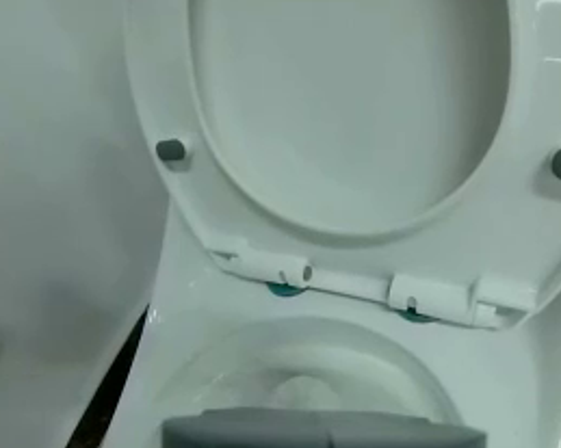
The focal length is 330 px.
Q1. camera to point (74, 126) distance pls
Give it in centimetres.
A1. Around 72.7 cm.

Q2. camera to point (458, 414) distance pls
Give it in centimetres.
A2. Around 19.8 cm.

Q3. camera to point (471, 57) distance pls
Give it in centimetres.
A3. Around 17.4 cm.

Q4. camera to point (57, 425) distance pls
Give it in centimetres.
A4. Around 59.7 cm.

